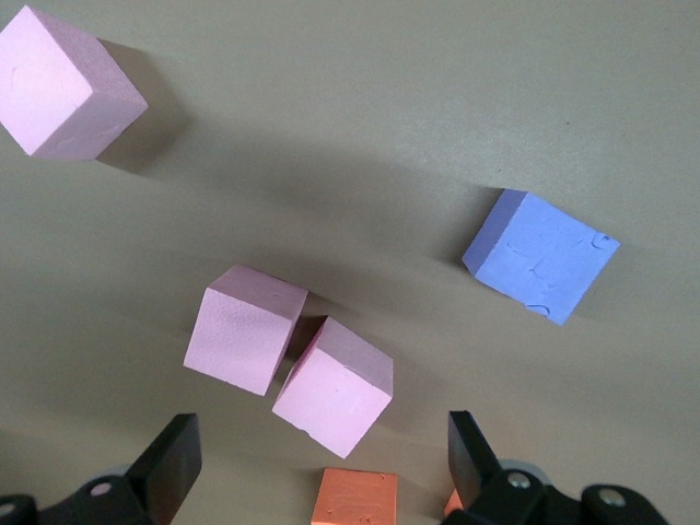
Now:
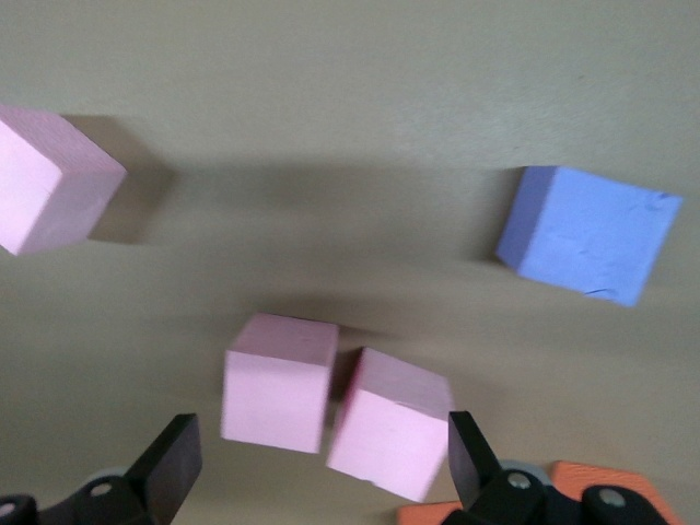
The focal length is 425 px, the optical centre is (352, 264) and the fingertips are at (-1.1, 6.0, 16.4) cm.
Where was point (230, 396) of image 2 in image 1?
[199, 328]
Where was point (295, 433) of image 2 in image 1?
[250, 374]
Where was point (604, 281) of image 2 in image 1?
[543, 299]
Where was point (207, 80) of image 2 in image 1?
[242, 42]
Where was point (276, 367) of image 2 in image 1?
[246, 311]
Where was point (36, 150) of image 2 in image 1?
[73, 65]
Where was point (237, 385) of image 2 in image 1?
[209, 320]
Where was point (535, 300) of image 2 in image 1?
[484, 305]
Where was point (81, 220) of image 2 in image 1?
[96, 140]
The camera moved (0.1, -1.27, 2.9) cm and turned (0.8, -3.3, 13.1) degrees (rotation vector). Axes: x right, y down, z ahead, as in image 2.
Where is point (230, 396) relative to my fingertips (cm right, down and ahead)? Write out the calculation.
In image 1: (199, 328)
Lens distortion: small
Corrected for the turn = (199, 328) rotated by (-0.8, 3.3, -13.1) degrees = (244, 363)
Shift in y = 363 - 396 = -33 px
Pixels from centre = 363 - 264 = 99 px
Depth = (focal length * move down - pixels from centre * move ahead) / shift = (425 * (-1.27) - 99 * 2.9) / (-33) = (-539.75 - 287.1) / (-33) = -826.85 / (-33) = 25.1 cm
Right of the camera = (x - centre x) * depth / focal length = (230 - 352) * 25.1 / 425 = -7.2 cm
Down from the camera = (y - centre y) * depth / focal length = (396 - 264) * 25.1 / 425 = 7.8 cm
Offset = (right, down, depth) - fingertips = (-7.2, 7.8, 25.1) - (-1.1, 6.0, 16.4) = (-6.1, 1.8, 8.7) cm
Between the fingers? no
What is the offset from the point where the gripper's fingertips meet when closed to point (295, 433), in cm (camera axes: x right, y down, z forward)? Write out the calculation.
In image 1: (250, 374)
Lens distortion: small
Corrected for the turn = (250, 374) rotated by (-0.8, 3.3, -13.1) degrees = (303, 397)
Shift in y = 397 - 433 = -36 px
Pixels from centre = 397 - 264 = 133 px
Depth = (focal length * move down - pixels from centre * move ahead) / shift = (425 * (-1.27) - 133 * 2.9) / (-36) = (-539.75 - 385.7) / (-36) = -925.45 / (-36) = 25.7 cm
Right of the camera = (x - centre x) * depth / focal length = (295 - 352) * 25.7 / 425 = -3.4 cm
Down from the camera = (y - centre y) * depth / focal length = (433 - 264) * 25.7 / 425 = 10.2 cm
Offset = (right, down, depth) - fingertips = (-3.4, 10.2, 25.7) - (-1.1, 6.0, 16.4) = (-2.3, 4.2, 9.3) cm
Between the fingers? no
